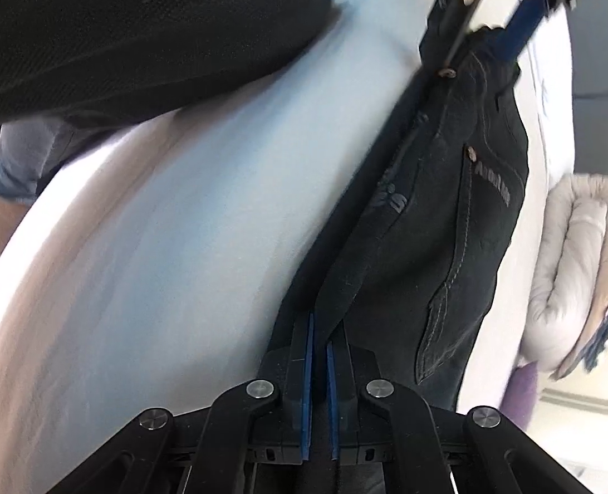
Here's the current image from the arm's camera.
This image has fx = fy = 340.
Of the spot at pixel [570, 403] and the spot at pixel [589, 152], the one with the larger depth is the spot at pixel [570, 403].
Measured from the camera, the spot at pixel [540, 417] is 2.13 m away.
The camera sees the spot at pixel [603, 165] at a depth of 1.56 m.
